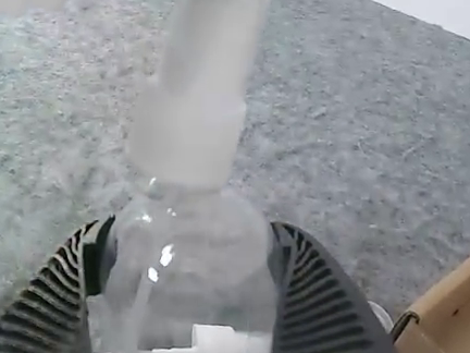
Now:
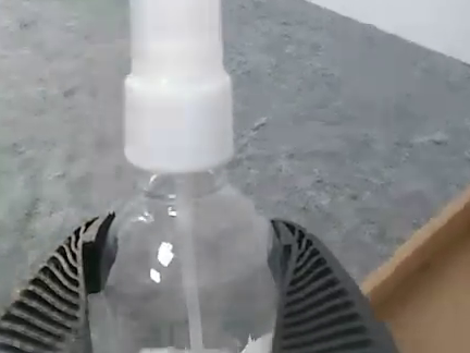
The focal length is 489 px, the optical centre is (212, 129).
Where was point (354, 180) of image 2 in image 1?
[423, 176]
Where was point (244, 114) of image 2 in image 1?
[304, 105]
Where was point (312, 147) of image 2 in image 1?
[377, 141]
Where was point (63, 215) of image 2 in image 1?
[119, 186]
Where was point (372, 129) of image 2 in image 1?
[441, 127]
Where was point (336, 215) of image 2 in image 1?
[404, 210]
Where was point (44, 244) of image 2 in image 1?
[96, 214]
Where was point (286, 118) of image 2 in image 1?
[349, 111]
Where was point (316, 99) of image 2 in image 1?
[380, 95]
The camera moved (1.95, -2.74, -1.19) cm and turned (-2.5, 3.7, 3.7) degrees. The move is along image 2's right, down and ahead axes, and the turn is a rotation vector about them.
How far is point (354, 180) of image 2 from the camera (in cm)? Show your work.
Same point in image 1: (423, 176)
Lens distortion: small
Without the rotation = (423, 176) rotated by (2.5, -3.7, -3.7) degrees = (388, 141)
Parallax in y = 141 - 180 = -39 px
Pixels from centre = 141 - 129 = 12 px
Depth = (focal length * move down - pixels from centre * move ahead) / parallax = (489 * (-2.74) - 12 * (-1.19)) / (-39) = (-1339.86 - (-14.28)) / (-39) = -1325.58 / (-39) = 34.0 cm
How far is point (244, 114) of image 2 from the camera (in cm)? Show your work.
Same point in image 1: (304, 105)
Lens distortion: small
Without the rotation = (304, 105) rotated by (2.5, -3.7, -3.7) degrees = (270, 79)
Parallax in y = 79 - 114 = -35 px
Pixels from centre = 79 - 129 = -50 px
Depth = (focal length * move down - pixels from centre * move ahead) / parallax = (489 * (-2.74) - (-50) * (-1.19)) / (-35) = (-1339.86 - 59.5) / (-35) = -1399.36 / (-35) = 40.0 cm
